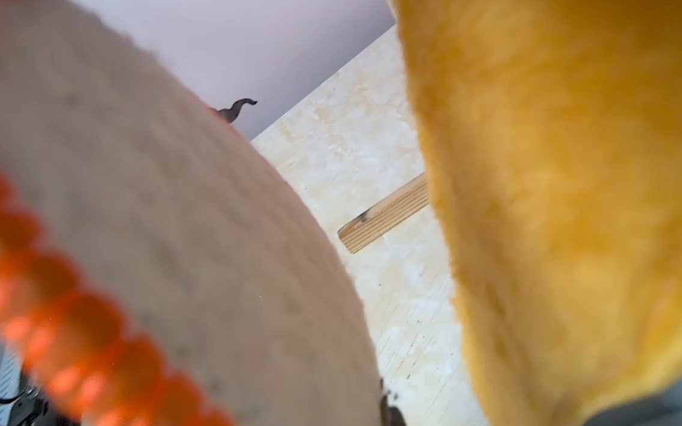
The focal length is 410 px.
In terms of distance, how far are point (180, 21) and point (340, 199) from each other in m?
0.337

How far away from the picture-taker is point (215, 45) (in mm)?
585

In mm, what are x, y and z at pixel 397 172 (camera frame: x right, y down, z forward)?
(59, -39, 405)

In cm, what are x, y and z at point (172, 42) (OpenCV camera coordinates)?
(-22.8, -21.8, 56.2)

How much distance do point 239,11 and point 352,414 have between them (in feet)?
1.984

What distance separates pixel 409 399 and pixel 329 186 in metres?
0.230

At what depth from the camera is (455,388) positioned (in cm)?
26.5

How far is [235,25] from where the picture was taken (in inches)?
22.90

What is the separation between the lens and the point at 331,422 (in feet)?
0.201

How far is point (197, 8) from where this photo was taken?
0.553 meters

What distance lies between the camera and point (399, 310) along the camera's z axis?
318 millimetres

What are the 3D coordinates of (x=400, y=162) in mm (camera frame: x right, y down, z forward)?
(62, -49, 412)

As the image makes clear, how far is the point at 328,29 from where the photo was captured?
0.630 meters

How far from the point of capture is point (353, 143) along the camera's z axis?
0.470 meters

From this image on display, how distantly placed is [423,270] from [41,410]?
17.10 inches

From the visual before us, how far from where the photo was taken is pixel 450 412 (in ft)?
0.846

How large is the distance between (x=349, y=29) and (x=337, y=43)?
0.091 ft
